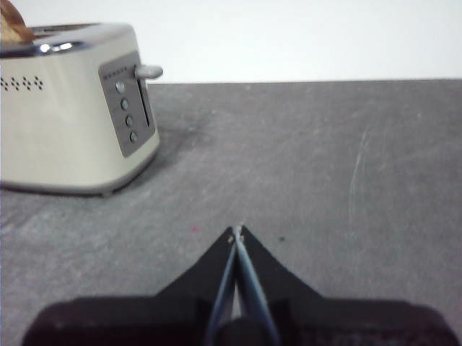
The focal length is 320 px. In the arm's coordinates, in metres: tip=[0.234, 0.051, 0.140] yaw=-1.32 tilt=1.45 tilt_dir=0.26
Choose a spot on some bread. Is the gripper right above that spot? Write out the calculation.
Bread: at (15, 32)
Spot straight below the gripper: below the image
Error right in the image ≈ -0.224 m
Error up in the image ≈ 0.263 m
Image right, in the arm's axes = (cos(yaw), sin(yaw)) = (cos(-1.32), sin(-1.32)) = (0.248, -0.969)
Image up, in the arm's axes = (-sin(yaw), cos(yaw)) = (0.969, 0.248)
Move = error right × image right + error up × image up = -0.224 × (0.248, -0.969) + 0.263 × (0.969, 0.248) = (0.199, 0.282) m
Target = tip + move = (0.234, 0.051) + (0.199, 0.282) = (0.433, 0.333) m
Distance to move = √(0.199² + 0.282²) = 0.345 m
Lined up (within 0.02 m)? 0.345 ≥ 0.02, so no
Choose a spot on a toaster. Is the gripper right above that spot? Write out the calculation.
Toaster: at (81, 133)
Spot straight below the gripper: below the image
Error right in the image ≈ -0.166 m
Error up in the image ≈ 0.227 m
Image right, in the arm's axes = (cos(yaw), sin(yaw)) = (cos(-1.32), sin(-1.32)) = (0.248, -0.969)
Image up, in the arm's axes = (-sin(yaw), cos(yaw)) = (0.969, 0.248)
Move = error right × image right + error up × image up = -0.166 × (0.248, -0.969) + 0.227 × (0.969, 0.248) = (0.179, 0.217) m
Target = tip + move = (0.234, 0.051) + (0.179, 0.217) = (0.413, 0.268) m
Distance to move = √(0.179² + 0.217²) = 0.281 m
Lined up (within 0.02 m)? 0.281 ≥ 0.02, so no
